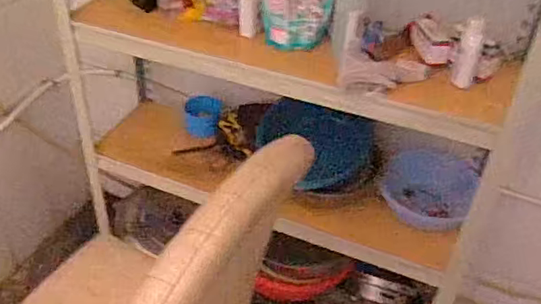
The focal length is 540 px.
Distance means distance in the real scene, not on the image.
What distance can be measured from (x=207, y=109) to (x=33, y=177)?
2.055ft

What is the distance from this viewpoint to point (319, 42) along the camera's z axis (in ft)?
3.615

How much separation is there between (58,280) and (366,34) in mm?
857

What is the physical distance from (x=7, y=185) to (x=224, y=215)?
1.152 meters

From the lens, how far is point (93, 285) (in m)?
1.202

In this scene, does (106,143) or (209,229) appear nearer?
(209,229)

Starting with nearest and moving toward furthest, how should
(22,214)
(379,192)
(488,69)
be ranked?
(488,69) < (379,192) < (22,214)

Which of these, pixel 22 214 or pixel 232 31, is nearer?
pixel 232 31

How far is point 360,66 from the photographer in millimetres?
1066

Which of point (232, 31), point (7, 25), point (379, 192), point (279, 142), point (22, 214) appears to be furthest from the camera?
point (22, 214)

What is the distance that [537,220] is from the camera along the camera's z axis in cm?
163.4

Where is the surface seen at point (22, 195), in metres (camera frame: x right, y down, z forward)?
(-0.768, 0.135, 1.639)

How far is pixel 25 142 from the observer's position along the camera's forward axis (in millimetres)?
1611

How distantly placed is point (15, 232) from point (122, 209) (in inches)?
13.20

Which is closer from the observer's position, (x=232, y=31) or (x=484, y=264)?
(x=232, y=31)

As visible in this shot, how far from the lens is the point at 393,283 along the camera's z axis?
1471 mm

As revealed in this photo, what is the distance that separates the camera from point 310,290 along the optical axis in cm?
155.0

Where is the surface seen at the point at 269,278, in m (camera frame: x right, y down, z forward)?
(-0.003, 0.357, 1.541)

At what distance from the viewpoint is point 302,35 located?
110.3 cm

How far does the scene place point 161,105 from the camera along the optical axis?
1.552 m

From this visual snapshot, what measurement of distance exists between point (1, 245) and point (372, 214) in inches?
43.94

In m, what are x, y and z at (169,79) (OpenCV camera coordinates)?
(-0.293, -0.211, 1.541)

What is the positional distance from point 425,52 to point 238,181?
1.750 ft
